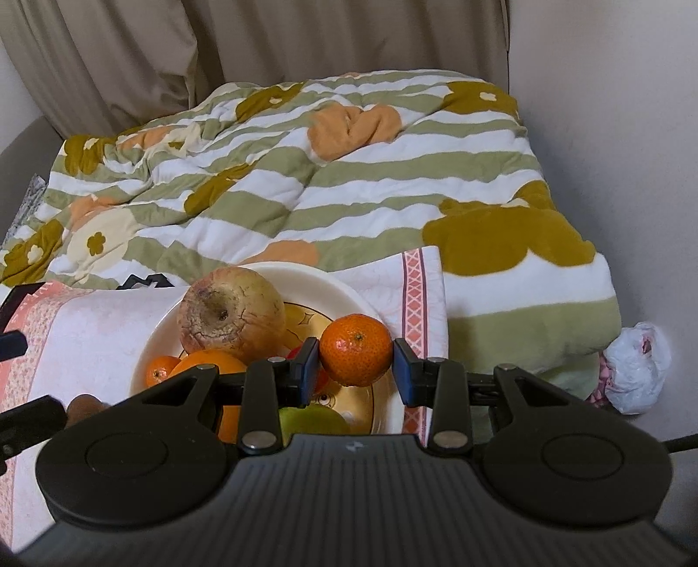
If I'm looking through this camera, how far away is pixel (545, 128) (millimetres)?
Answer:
I'd say 743 mm.
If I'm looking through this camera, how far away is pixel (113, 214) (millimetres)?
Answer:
I'd say 682 mm.
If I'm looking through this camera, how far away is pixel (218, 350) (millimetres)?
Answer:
I'd say 164 mm.
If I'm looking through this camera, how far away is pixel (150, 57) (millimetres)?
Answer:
I'd say 871 mm.
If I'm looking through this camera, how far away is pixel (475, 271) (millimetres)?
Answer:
I'd say 355 mm.
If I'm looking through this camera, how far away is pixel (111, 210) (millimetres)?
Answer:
I'd say 698 mm.
